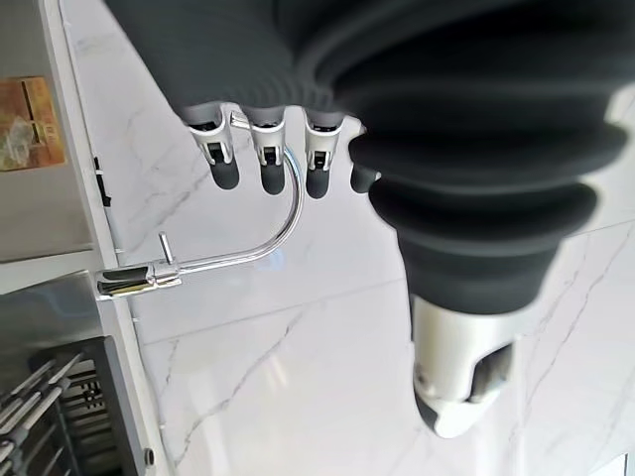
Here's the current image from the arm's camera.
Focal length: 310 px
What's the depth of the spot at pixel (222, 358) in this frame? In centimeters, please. I'd say 58.7 cm.
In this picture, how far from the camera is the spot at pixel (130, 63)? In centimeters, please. It's roughly 50.1 cm from the lens.
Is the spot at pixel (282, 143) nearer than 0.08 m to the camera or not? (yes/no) no
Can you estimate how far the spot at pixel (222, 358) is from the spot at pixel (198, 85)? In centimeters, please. 58.6 cm
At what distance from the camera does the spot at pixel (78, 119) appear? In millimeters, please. That's 467 mm.
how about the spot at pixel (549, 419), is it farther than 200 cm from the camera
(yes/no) no
